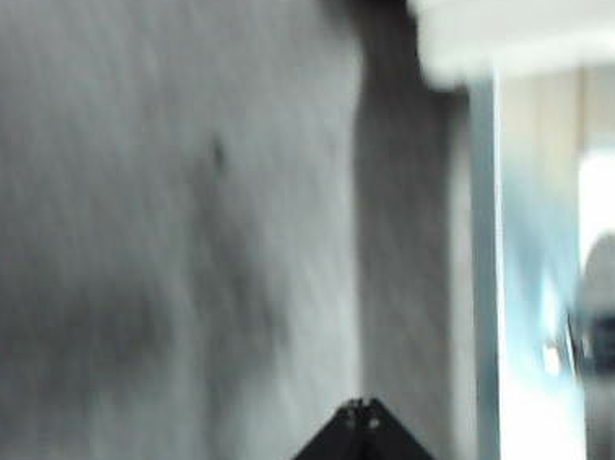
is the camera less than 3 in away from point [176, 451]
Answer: nope
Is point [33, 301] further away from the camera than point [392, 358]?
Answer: nope
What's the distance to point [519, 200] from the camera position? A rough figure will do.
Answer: roughly 7 in
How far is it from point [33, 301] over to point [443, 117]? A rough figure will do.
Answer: roughly 4 in
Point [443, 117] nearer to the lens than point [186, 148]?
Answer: nope
